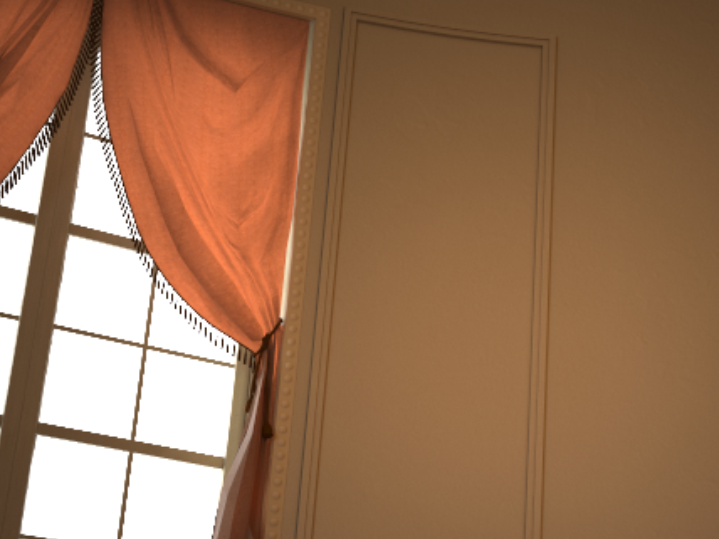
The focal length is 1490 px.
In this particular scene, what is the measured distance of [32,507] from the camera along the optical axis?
13.8 feet

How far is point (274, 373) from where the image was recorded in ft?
14.4

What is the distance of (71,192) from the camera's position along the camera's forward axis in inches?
179

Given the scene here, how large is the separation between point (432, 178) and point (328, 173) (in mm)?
328

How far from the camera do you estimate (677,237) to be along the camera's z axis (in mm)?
4604

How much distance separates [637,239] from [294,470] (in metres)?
1.30

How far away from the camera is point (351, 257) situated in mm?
4543

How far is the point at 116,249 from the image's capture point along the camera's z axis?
457 cm

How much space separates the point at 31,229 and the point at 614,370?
1772 millimetres

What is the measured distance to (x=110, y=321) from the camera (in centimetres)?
448

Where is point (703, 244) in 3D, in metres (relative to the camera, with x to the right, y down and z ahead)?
(1.07, -0.08, 4.58)

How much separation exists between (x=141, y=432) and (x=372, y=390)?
0.68 meters

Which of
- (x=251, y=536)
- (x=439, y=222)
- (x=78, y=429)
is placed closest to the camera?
(x=251, y=536)

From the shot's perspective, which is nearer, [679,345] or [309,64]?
[679,345]

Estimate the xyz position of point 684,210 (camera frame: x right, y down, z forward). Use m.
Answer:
(1.02, -0.19, 4.64)

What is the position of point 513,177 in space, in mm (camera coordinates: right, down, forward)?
(487, -292, 4712)

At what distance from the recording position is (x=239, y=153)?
15.1 feet

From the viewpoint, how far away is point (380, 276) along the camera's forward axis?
4.53 meters

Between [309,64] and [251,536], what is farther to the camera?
[309,64]

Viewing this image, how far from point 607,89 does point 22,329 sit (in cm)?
198

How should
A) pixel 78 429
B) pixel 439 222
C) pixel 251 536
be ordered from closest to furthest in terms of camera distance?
pixel 251 536, pixel 78 429, pixel 439 222

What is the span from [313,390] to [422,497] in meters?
0.44

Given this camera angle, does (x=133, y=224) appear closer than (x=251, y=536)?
No
